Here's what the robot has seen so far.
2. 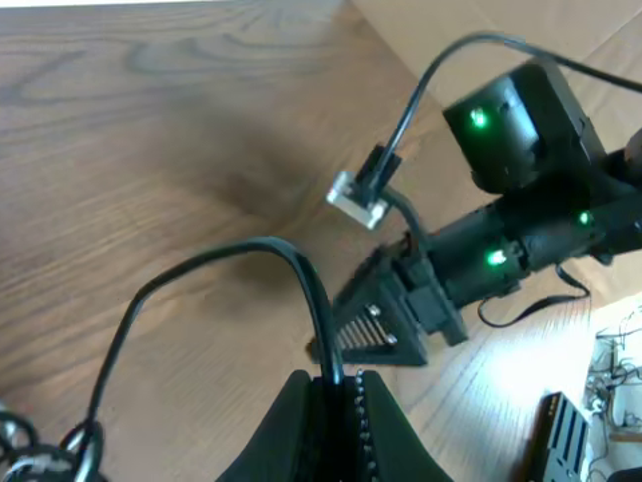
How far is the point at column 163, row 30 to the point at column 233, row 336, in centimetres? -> Straight-line distance, the point at column 163, row 30 to the point at column 233, row 336: 39.6cm.
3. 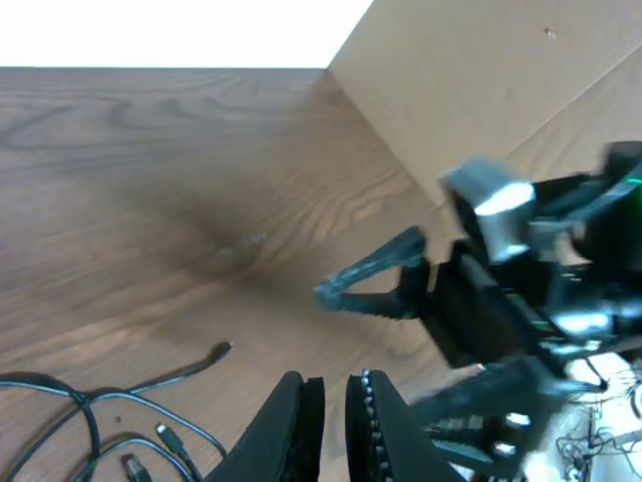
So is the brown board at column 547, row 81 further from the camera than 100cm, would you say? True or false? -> false
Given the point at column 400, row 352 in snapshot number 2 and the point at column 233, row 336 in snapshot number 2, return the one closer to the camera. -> Of the point at column 400, row 352 in snapshot number 2 and the point at column 233, row 336 in snapshot number 2, the lower depth value goes to the point at column 400, row 352 in snapshot number 2.
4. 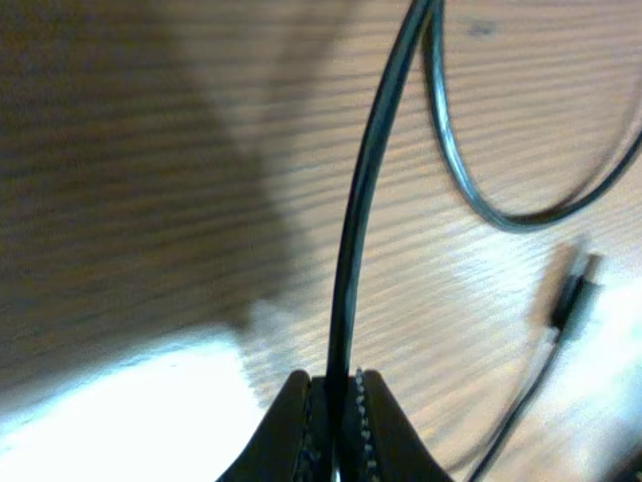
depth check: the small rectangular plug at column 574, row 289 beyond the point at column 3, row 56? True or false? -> true
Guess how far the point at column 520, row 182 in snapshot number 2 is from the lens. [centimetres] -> The point at column 520, row 182 in snapshot number 2 appears at a camera distance of 25.8cm.
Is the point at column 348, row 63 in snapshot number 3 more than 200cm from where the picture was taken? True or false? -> false
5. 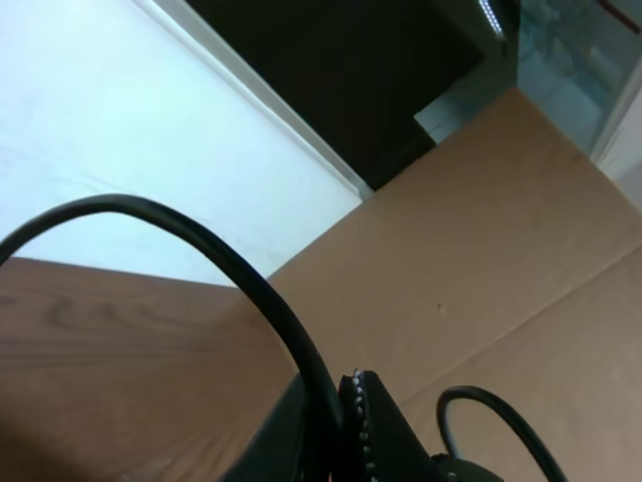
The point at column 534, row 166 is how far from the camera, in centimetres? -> The camera's distance to the point at column 534, row 166 comes out to 87.2cm.
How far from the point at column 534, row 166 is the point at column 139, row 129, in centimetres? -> As the crow flies, the point at column 139, row 129 to the point at column 534, row 166 is 74.0cm.
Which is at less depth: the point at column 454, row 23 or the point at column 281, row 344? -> Between the point at column 454, row 23 and the point at column 281, row 344, the one closer to the camera is the point at column 454, row 23.
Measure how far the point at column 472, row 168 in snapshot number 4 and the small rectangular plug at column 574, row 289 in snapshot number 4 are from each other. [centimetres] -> Straight-line distance, the point at column 472, row 168 in snapshot number 4 to the small rectangular plug at column 574, row 289 in snapshot number 4: 10.6cm.
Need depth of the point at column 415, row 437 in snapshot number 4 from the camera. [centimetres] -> The point at column 415, row 437 in snapshot number 4 is at a depth of 6.5cm.
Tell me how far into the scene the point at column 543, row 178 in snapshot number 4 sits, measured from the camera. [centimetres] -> Relative to the camera, the point at column 543, row 178 in snapshot number 4 sits at a depth of 15.7cm.
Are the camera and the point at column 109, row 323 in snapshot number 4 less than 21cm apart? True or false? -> true
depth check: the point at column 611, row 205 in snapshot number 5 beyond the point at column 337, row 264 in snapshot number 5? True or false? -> false
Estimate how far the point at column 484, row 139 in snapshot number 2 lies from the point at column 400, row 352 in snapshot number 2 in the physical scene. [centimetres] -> The Euclidean distance from the point at column 400, row 352 in snapshot number 2 to the point at column 484, row 139 in snapshot number 2 measures 14.2cm.
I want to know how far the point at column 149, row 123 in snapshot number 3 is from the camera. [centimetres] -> Relative to the camera, the point at column 149, row 123 in snapshot number 3 sits at a depth of 58.1cm.
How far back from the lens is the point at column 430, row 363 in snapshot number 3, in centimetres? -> The point at column 430, row 363 in snapshot number 3 is at a depth of 64.3cm.
